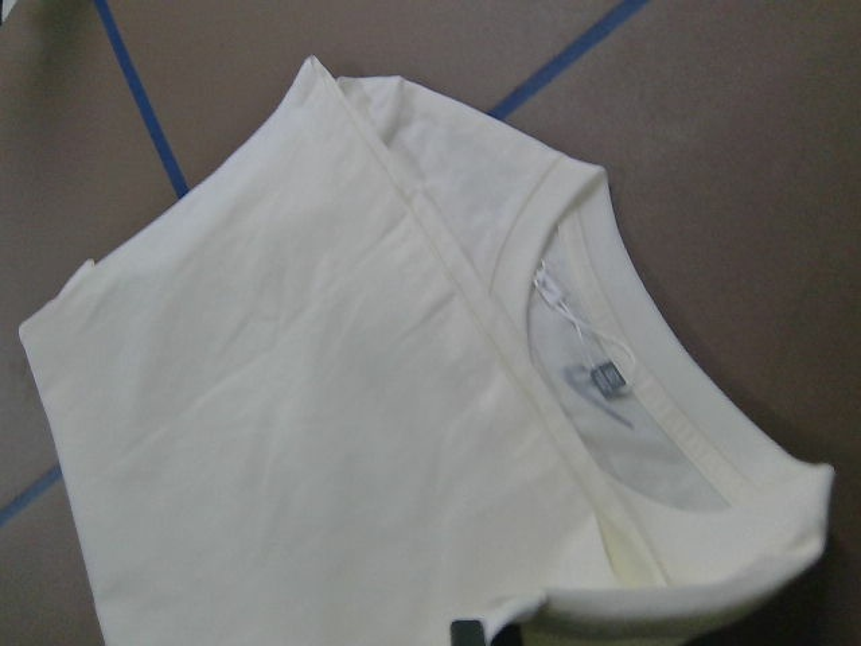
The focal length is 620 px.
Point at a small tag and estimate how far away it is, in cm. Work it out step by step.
Location: (608, 377)
Edge pixels: (598, 365), (618, 394)
Apparent size = √((618 - 598)² + (394 - 365)²) = 35 px
Real size ≈ 1.5 cm
Distance from the camera = focal length × real size / apparent size = 620 × 1.5 / 35 = 26.6 cm
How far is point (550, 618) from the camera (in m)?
0.17
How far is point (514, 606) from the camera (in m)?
0.16
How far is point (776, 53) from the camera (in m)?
0.28
